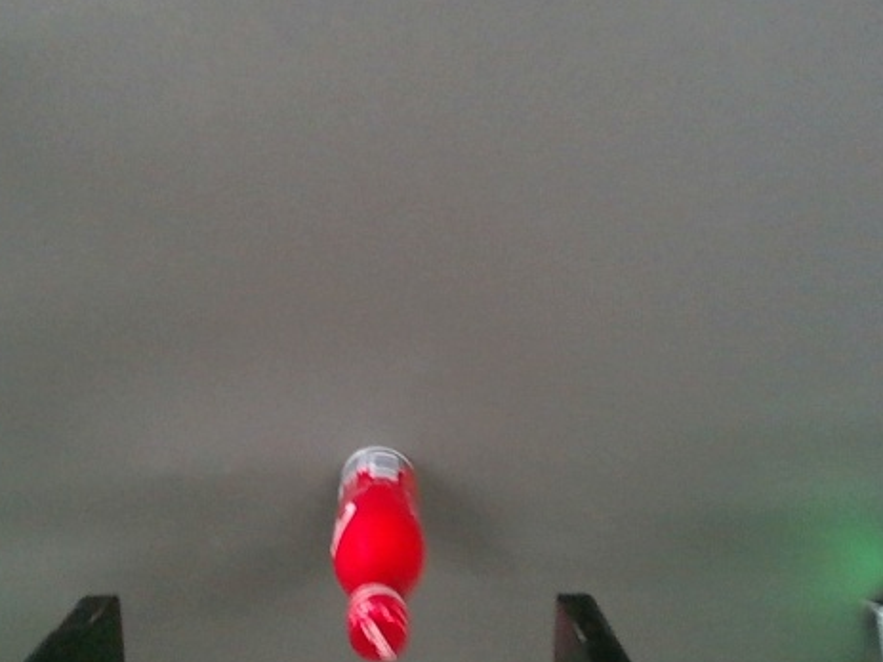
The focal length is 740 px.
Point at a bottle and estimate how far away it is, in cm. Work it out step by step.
Position in the image: (378, 535)
Endpoints: (332, 554), (422, 554)
Span in the image = 422 - 332 = 90 px
Actual span ≈ 4.9 cm
Distance = focal length · actual span / span in the image = 740 · 4.9 / 90 = 40.3 cm
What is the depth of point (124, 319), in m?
0.503
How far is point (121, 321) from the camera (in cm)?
50.3
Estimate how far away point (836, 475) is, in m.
0.513
